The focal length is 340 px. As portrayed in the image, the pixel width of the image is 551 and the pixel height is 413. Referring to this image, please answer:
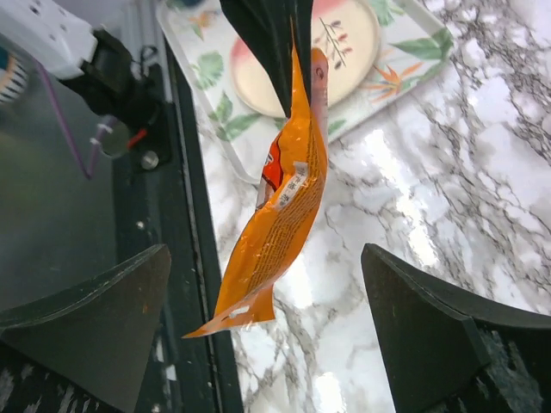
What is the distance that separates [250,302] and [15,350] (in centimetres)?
14.5

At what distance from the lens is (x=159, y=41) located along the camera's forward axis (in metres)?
0.60

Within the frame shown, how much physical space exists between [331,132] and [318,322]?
0.738ft

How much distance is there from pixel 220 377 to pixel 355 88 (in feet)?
1.26

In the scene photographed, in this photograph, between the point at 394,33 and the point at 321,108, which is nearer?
the point at 321,108

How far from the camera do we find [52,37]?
1.231 feet

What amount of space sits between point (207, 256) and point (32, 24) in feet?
1.06

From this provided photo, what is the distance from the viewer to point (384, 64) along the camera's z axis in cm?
42.0

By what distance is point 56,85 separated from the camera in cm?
67.4

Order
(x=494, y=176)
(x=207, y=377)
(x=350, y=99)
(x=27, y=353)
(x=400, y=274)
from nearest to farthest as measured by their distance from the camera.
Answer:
(x=27, y=353) < (x=400, y=274) < (x=494, y=176) < (x=207, y=377) < (x=350, y=99)

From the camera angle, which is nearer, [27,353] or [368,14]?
[27,353]

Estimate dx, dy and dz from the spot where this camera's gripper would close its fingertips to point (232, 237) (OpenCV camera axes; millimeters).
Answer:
(-53, 17, 285)

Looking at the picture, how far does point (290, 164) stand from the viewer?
6.47 inches

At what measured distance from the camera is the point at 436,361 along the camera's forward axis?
0.08 meters

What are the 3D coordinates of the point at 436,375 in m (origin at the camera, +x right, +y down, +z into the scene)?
(0.038, 0.040, 0.080)

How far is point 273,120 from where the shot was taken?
45.6 centimetres

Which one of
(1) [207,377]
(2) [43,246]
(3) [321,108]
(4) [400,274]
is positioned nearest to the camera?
(4) [400,274]

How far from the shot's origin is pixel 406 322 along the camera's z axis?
9.8 cm

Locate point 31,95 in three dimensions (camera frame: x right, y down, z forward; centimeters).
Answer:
(-51.6, -23.6, 70.0)

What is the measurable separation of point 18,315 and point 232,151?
404mm

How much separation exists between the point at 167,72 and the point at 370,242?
0.44 m

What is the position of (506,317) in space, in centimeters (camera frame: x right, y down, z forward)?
(4.8, 2.3, 6.9)

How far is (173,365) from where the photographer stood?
41.2cm

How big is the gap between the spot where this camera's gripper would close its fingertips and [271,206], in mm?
30

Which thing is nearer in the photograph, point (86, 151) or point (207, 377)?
point (207, 377)

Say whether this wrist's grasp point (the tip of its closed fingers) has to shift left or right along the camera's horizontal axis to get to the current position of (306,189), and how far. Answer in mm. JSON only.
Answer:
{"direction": "right", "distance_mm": 20}

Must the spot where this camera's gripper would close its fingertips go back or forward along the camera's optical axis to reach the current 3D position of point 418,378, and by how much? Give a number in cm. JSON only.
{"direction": "back", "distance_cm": 5.8}
